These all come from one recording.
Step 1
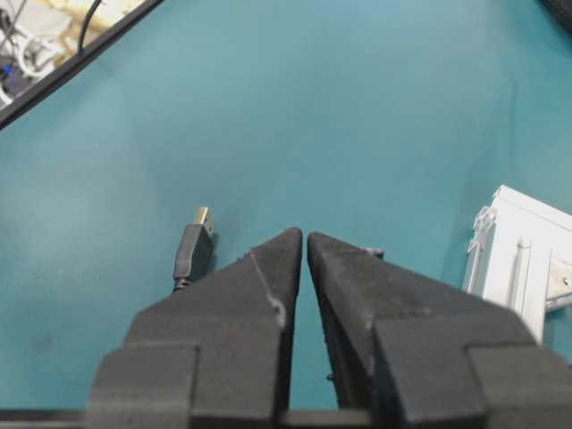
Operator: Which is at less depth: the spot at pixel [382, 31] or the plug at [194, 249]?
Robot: the plug at [194, 249]
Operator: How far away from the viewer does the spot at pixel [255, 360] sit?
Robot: about 79mm
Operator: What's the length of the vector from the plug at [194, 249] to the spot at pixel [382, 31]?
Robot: about 256mm
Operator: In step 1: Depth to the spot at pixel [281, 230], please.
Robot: about 285mm
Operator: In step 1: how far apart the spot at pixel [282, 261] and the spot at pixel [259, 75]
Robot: about 261mm
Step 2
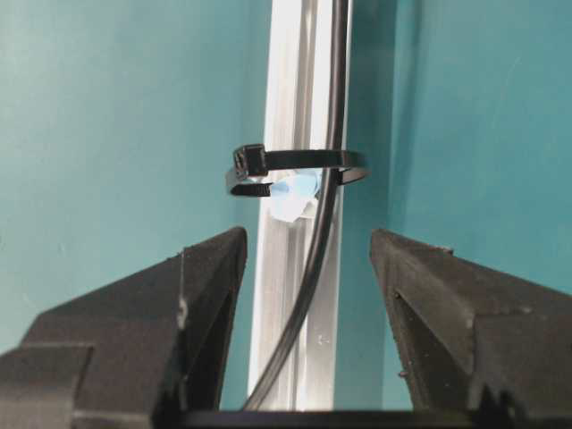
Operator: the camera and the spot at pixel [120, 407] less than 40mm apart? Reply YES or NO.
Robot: NO
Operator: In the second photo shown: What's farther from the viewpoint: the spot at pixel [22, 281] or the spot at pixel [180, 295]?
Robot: the spot at pixel [22, 281]
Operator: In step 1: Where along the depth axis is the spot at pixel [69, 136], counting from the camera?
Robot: about 294mm
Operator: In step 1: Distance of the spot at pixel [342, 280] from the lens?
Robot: about 111mm
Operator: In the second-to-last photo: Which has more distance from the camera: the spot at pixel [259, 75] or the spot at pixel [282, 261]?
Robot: the spot at pixel [259, 75]
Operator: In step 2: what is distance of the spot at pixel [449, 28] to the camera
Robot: about 241mm
